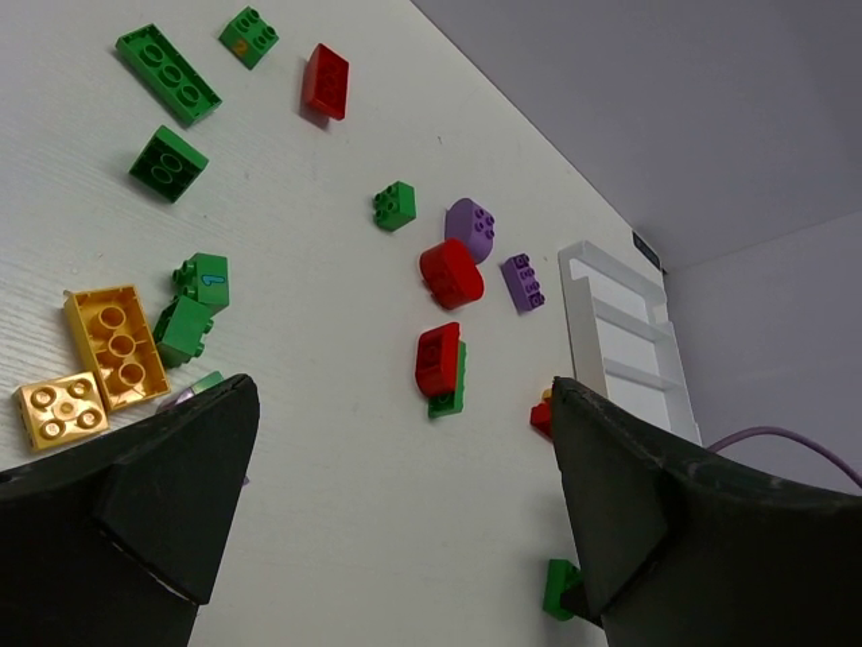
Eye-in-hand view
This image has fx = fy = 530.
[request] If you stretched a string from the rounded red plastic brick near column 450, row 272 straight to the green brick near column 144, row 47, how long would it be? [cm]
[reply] 28.3cm
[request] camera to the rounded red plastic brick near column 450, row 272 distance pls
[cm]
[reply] 48.1cm
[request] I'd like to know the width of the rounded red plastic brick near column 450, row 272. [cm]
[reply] 4.8cm
